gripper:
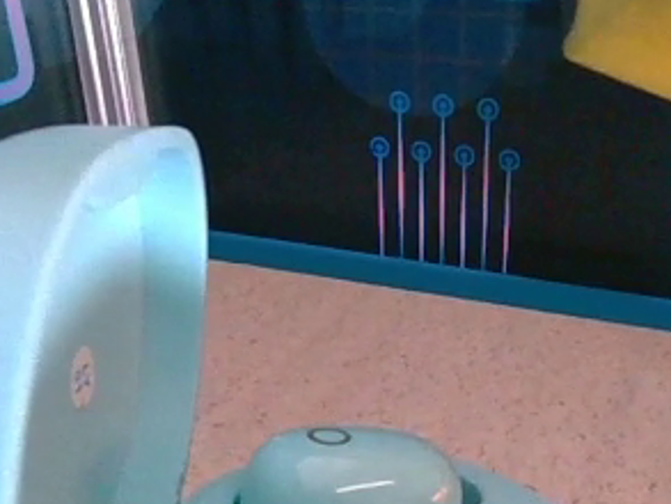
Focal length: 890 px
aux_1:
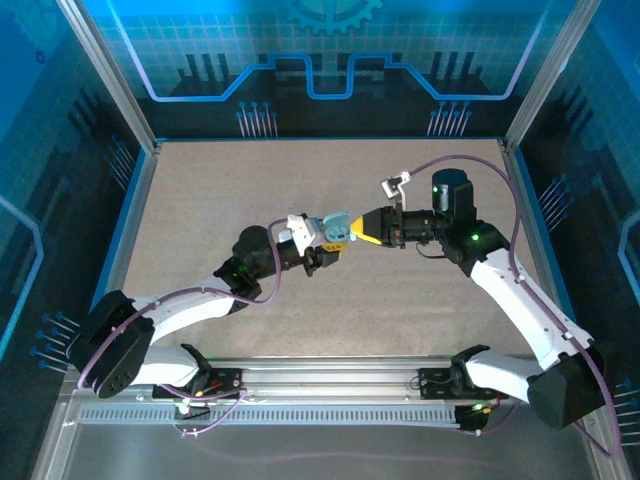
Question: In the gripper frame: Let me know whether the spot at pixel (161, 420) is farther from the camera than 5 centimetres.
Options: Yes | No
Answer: Yes

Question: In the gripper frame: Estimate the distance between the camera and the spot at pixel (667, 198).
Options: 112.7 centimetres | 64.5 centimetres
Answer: 64.5 centimetres

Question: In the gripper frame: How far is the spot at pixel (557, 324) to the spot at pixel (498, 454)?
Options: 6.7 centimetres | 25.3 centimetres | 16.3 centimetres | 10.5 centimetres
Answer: 16.3 centimetres

